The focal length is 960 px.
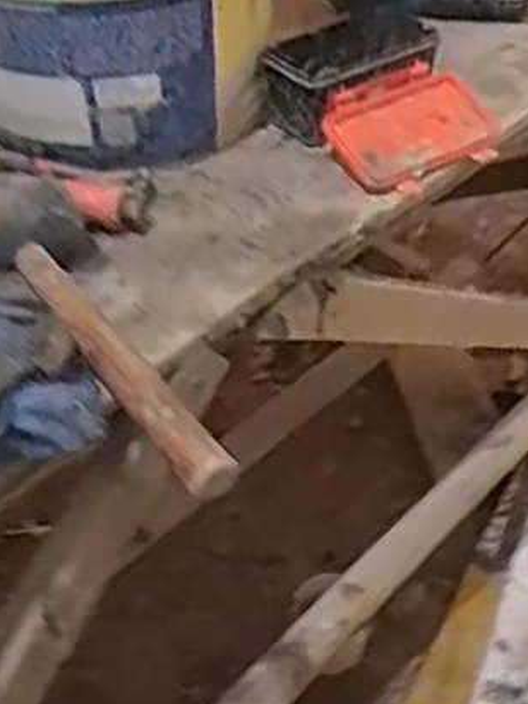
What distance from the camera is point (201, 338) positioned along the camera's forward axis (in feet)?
2.108

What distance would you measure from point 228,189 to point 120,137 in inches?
3.64

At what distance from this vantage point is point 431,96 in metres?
0.827

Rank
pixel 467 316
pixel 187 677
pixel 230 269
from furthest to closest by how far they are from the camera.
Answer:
pixel 187 677 → pixel 467 316 → pixel 230 269

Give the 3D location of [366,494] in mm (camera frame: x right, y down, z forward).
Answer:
(150, 210, 1391)

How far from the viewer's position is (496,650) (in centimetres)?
116.6

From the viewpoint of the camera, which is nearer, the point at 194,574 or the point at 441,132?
the point at 441,132

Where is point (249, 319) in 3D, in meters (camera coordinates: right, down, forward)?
(-0.010, -0.022, 0.676)

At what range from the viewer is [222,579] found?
4.260 feet

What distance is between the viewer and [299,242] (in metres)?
0.704

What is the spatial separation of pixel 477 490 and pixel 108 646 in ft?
1.705

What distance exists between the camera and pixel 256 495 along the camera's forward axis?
134.9 cm

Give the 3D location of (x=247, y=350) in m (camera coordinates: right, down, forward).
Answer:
(-0.026, -0.001, 1.532)

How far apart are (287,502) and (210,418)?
23.2cm

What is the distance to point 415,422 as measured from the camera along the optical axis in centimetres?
139.2

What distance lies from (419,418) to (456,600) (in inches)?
11.32

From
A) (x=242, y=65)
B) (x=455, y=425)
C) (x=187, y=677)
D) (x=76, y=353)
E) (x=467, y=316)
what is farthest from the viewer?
(x=455, y=425)

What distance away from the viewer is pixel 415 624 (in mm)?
1221

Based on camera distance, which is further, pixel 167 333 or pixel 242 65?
pixel 242 65

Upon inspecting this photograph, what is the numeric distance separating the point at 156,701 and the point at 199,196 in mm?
733

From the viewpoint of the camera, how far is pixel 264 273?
687mm

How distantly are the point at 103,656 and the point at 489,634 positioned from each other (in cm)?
49.4

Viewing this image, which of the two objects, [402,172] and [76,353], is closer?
[76,353]
